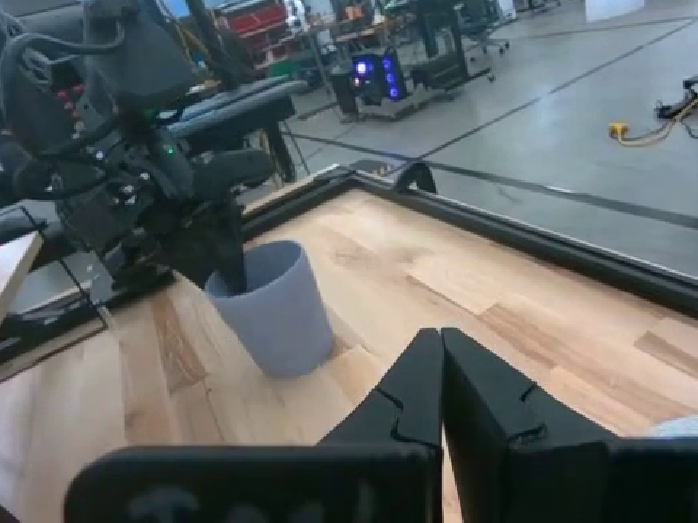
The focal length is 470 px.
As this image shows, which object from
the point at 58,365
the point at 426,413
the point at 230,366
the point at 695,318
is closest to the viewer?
the point at 426,413

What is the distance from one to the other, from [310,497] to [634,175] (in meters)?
2.723

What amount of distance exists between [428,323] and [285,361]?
0.130 metres

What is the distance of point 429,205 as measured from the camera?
0.611 m

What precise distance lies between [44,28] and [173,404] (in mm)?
330

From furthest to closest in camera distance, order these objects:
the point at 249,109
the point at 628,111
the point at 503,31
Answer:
the point at 503,31 → the point at 628,111 → the point at 249,109

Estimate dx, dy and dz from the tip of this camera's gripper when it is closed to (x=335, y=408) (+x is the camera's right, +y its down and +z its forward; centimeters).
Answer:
(-3.0, 9.7, 26.3)

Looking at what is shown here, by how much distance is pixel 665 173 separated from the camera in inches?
86.30

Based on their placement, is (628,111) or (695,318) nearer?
(695,318)

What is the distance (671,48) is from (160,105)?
4676 millimetres

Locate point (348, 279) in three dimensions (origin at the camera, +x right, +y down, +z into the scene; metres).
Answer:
(0.000, 0.021, 0.541)

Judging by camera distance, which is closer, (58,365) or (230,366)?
(230,366)

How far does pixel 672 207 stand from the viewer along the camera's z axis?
192.8 centimetres

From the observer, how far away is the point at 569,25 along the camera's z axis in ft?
16.614

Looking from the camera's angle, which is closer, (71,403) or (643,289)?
(643,289)

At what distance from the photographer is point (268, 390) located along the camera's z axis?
0.420 meters

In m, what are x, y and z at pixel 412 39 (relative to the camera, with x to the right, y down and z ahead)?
(0.640, -2.220, 4.673)

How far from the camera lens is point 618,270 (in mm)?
369

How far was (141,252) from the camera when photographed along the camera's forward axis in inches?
16.60

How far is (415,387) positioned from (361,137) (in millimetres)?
4710

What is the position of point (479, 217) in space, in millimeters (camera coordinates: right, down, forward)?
(152, -51, 538)

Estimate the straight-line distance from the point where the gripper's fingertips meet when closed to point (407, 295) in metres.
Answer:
0.364

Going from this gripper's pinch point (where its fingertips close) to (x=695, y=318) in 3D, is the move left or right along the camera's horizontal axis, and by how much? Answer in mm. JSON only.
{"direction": "right", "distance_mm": 228}

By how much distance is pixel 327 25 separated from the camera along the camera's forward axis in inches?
193.75

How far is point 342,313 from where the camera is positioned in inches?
19.08

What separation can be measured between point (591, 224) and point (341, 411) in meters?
2.028

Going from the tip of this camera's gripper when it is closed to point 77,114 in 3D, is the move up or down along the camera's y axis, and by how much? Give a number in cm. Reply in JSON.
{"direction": "up", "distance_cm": 13.6}
